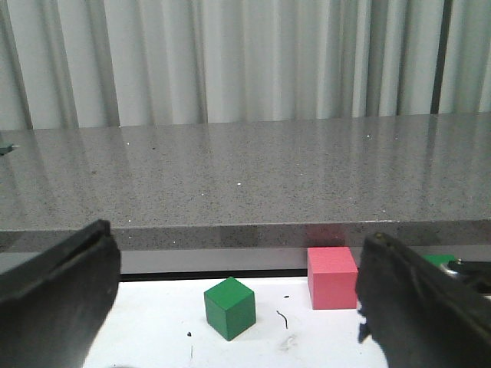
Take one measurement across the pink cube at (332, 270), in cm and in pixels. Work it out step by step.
Physical size ≈ 8.3 cm
Edges: (332, 247), (332, 308)
Apparent size = 308 − 247 = 61 px
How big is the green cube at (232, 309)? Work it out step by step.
Physical size ≈ 6.8 cm
Edges: (215, 285), (246, 329)
Apparent size = √((246 − 215)² + (329 − 285)²) = 54 px
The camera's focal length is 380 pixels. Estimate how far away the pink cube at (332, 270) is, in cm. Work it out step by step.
Distance = focal length × physical size / apparent size = 380 × 8.3 / 61 = 51.7 cm
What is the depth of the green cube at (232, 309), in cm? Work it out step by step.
Distance = focal length × physical size / apparent size = 380 × 6.8 / 54 = 47.9 cm
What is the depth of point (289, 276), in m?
0.593
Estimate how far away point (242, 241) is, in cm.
57.1
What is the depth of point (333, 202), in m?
0.614
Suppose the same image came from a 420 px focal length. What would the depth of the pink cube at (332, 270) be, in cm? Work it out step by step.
Distance = focal length × physical size / apparent size = 420 × 8.3 / 61 = 57.1 cm
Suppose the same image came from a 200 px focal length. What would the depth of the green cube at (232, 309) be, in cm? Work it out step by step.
Distance = focal length × physical size / apparent size = 200 × 6.8 / 54 = 25.2 cm
